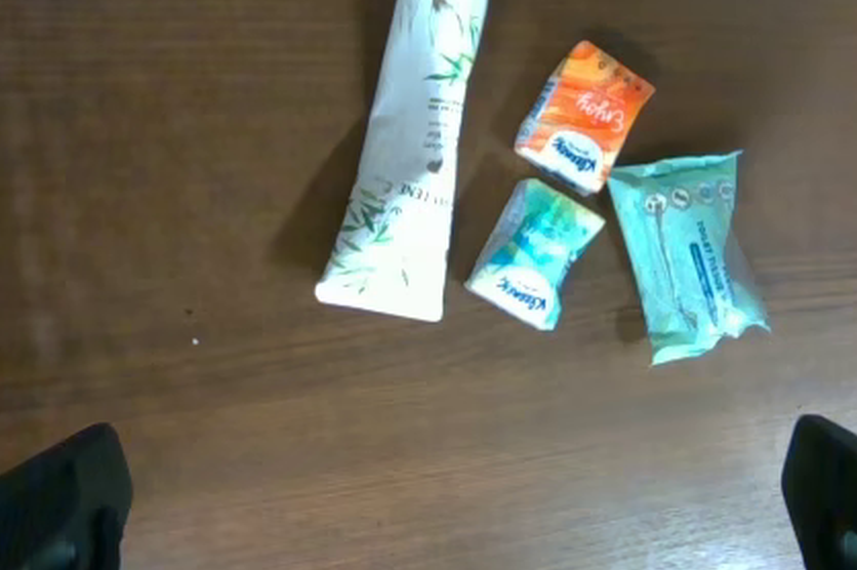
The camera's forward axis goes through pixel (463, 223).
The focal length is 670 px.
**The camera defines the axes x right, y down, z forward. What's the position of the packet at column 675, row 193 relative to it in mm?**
(125, -17, 388)

